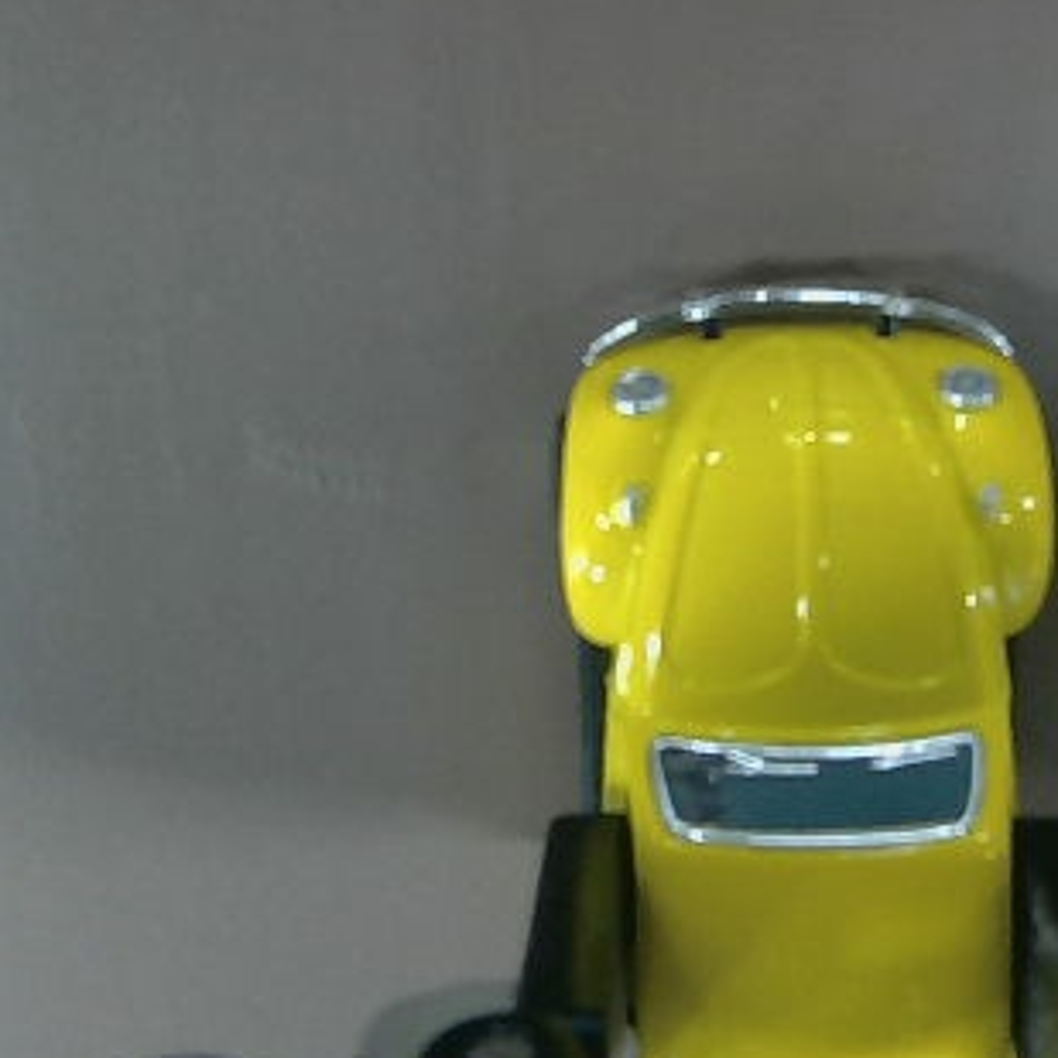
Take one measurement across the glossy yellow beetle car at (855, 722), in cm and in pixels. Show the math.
True size ≈ 3.6 cm
Opposite edges: (604, 722), (1008, 722)
Size in pixels = 1008 - 604 = 404 px
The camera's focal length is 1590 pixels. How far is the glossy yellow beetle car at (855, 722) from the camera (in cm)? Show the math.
Distance = focal length * true size / size in pixels = 1590 * 3.6 / 404 = 14.2 cm
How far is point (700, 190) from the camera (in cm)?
16.2
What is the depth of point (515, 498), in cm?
16.7
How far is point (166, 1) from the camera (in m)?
0.158
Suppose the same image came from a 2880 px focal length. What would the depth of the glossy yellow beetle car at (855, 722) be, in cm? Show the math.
Distance = focal length * true size / size in pixels = 2880 * 3.6 / 404 = 25.7 cm
